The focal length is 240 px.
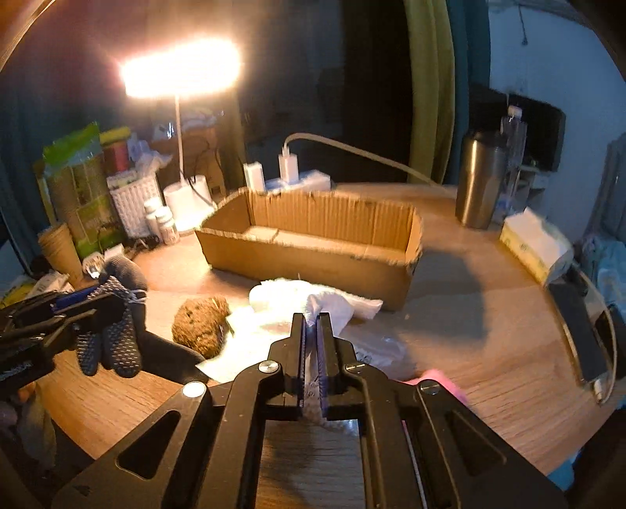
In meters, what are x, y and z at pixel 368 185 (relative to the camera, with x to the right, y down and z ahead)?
(0.135, -0.160, 0.522)

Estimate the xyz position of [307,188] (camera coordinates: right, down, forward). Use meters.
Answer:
(-0.005, -0.140, 0.488)

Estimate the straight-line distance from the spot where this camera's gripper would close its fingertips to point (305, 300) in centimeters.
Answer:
1.4

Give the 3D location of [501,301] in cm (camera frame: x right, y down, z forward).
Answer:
(23.9, 5.7, 22.5)

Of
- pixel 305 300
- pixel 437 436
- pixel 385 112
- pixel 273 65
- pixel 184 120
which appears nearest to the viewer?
pixel 437 436

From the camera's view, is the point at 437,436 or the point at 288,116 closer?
the point at 437,436

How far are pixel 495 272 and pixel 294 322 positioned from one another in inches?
12.19

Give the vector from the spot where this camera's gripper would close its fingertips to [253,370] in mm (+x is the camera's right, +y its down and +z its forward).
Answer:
(-21, 4, -53)

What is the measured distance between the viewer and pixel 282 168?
49.3 cm

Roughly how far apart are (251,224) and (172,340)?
0.238 meters

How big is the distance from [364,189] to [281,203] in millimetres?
230

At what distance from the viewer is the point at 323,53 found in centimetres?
62.8

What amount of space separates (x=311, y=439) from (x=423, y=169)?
0.988 metres

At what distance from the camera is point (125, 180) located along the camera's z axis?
0.342 meters

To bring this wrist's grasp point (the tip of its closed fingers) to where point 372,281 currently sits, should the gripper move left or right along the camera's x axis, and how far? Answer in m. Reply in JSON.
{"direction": "right", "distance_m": 0.057}

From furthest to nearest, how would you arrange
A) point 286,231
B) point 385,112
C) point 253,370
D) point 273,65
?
1. point 385,112
2. point 273,65
3. point 286,231
4. point 253,370

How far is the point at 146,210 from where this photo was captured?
353 mm

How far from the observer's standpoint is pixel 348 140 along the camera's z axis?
831mm

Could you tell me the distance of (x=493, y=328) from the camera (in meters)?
0.200

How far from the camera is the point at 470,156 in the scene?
0.972 feet

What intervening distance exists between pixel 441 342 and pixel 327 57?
2.969 ft

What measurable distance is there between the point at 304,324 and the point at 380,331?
0.463 ft

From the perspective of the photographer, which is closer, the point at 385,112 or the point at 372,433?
the point at 372,433

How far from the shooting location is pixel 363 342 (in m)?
0.214

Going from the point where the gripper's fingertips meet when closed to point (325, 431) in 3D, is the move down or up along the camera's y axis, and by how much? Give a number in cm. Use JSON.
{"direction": "down", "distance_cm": 10.0}

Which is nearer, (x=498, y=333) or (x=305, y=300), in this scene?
(x=305, y=300)

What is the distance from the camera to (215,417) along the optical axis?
63 millimetres
